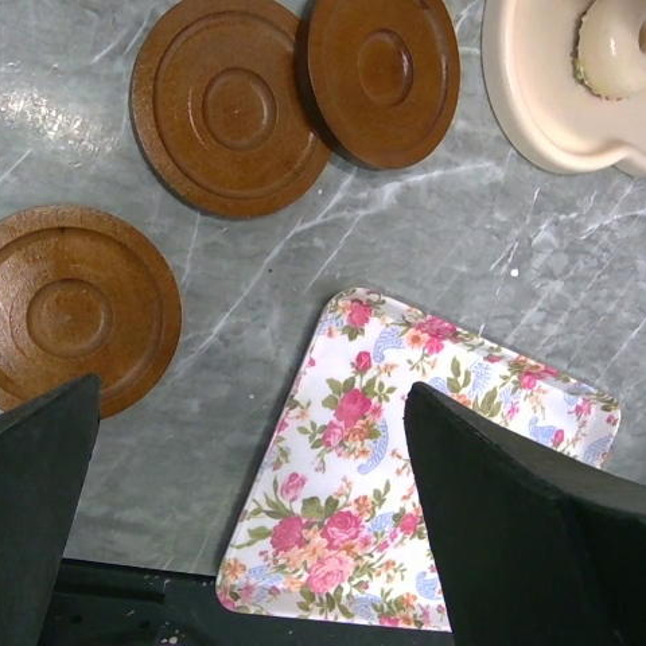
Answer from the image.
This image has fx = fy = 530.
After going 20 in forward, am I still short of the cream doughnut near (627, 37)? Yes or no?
No
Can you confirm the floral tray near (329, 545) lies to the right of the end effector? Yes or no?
Yes
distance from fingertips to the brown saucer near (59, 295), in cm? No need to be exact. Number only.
15
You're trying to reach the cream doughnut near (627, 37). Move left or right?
right
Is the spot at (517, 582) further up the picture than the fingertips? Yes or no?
No
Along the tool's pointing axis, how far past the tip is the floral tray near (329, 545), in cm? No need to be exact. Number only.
3
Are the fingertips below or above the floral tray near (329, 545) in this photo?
Above
